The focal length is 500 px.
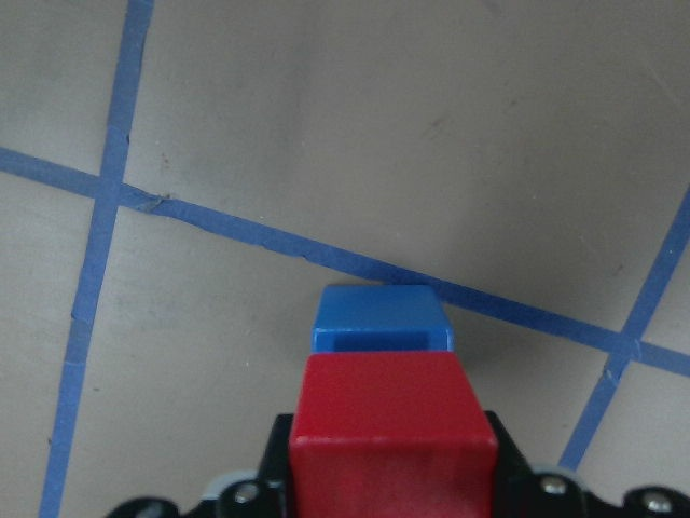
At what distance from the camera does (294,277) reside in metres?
0.218

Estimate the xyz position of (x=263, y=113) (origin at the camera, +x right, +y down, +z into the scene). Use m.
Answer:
(-0.033, -0.059, 0.201)

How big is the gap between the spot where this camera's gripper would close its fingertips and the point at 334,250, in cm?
8.4

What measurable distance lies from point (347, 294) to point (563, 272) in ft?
0.306

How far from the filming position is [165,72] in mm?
198

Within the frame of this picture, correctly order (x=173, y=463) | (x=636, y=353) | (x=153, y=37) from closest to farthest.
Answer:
1. (x=153, y=37)
2. (x=636, y=353)
3. (x=173, y=463)

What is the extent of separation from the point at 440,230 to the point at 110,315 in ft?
0.495

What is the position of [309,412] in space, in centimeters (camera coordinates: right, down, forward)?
(-0.9, 4.0, 13.0)

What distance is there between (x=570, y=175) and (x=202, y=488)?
8.80 inches

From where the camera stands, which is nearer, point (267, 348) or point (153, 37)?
point (153, 37)

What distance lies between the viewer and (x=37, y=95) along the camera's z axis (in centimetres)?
20.1

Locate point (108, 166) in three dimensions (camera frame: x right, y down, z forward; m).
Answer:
(-0.099, -0.039, 0.208)

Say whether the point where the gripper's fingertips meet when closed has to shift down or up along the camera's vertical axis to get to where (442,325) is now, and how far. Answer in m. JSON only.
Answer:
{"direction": "up", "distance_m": 0.035}

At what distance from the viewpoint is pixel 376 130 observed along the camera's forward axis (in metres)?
0.201

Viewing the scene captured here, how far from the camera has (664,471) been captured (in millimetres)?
238

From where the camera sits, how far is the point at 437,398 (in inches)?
5.28

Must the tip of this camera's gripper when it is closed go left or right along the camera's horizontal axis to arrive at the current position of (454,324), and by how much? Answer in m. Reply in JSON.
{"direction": "right", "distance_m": 0.036}

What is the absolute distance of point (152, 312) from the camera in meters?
0.224

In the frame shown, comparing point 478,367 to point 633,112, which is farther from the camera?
point 478,367

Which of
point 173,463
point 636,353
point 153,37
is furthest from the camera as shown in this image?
point 173,463

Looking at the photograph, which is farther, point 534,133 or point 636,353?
point 636,353

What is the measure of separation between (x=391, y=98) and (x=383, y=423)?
0.128 metres

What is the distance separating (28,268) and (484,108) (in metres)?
0.206

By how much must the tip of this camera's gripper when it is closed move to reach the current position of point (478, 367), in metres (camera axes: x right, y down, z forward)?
(0.047, -0.010, 0.066)

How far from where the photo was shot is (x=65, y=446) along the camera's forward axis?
0.796ft

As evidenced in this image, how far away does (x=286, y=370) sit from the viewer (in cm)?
22.9

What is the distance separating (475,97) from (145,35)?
13.2cm
